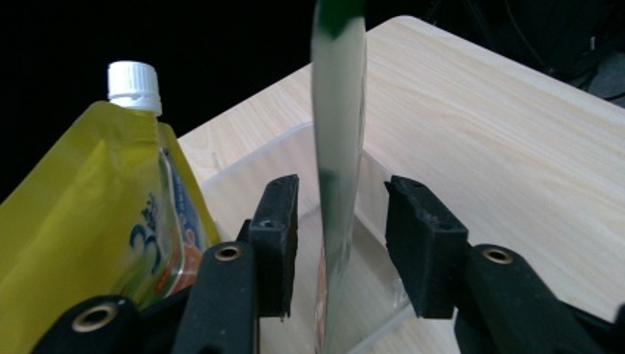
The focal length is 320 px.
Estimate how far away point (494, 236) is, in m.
0.254
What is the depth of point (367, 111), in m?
0.376
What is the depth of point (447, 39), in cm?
42.1
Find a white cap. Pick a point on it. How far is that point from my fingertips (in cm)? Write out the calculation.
Where the fingertips would meet: pixel (337, 195), depth ≈ 11.2 cm
White cap: pixel (133, 80), depth ≈ 13.9 cm
Forward = object depth − fingertip depth = 13.9 − 11.2 = 2.7 cm
Right of the fingertips ≈ -8.7 cm
Down from the fingertips ≈ -4.9 cm
Distance = √(forward² + right² + down²) = √(2.7² + (-8.7)² + (-4.9)²) = 10.3 cm
